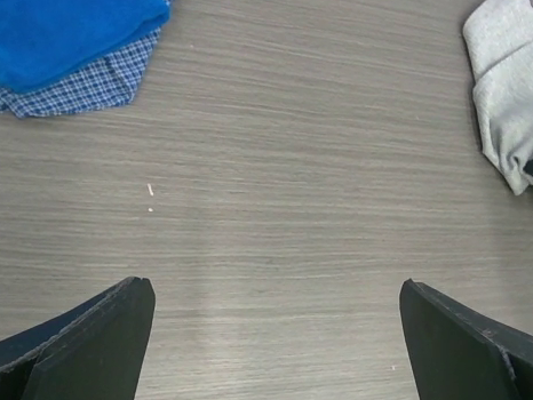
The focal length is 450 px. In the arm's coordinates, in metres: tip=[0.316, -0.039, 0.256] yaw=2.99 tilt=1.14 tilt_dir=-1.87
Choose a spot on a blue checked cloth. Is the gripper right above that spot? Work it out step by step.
Blue checked cloth: at (108, 84)
Where the gripper would land: (188, 320)
Gap right in the image ≈ -0.079 m
Gap up in the image ≈ 0.194 m
Image right, in the arm's axes = (cos(yaw), sin(yaw)) = (cos(2.99), sin(2.99)) = (-0.989, 0.151)
Image up, in the arm's axes = (-sin(yaw), cos(yaw)) = (-0.151, -0.989)
Move = gap right × image right + gap up × image up = -0.079 × (-0.989, 0.151) + 0.194 × (-0.151, -0.989) = (0.049, -0.204) m
New position = tip + move = (0.316, -0.039) + (0.049, -0.204) = (0.365, -0.243) m
Length of the move = √(0.049² + (-0.204)²) = 0.210 m
Lined up (within 0.02 m)? 0.210 ≥ 0.02, so no
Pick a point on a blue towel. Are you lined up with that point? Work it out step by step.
Blue towel: at (37, 17)
Where the gripper would land: (188, 320)
Gap right in the image ≈ -0.134 m
Gap up in the image ≈ 0.229 m
Image right, in the arm's axes = (cos(yaw), sin(yaw)) = (cos(2.99), sin(2.99)) = (-0.989, 0.151)
Image up, in the arm's axes = (-sin(yaw), cos(yaw)) = (-0.151, -0.989)
Move = gap right × image right + gap up × image up = -0.134 × (-0.989, 0.151) + 0.229 × (-0.151, -0.989) = (0.098, -0.247) m
New position = tip + move = (0.316, -0.039) + (0.098, -0.247) = (0.414, -0.286) m
Length of the move = √(0.098² + (-0.247)²) = 0.266 m
Lined up (within 0.02 m)? 0.266 ≥ 0.02, so no
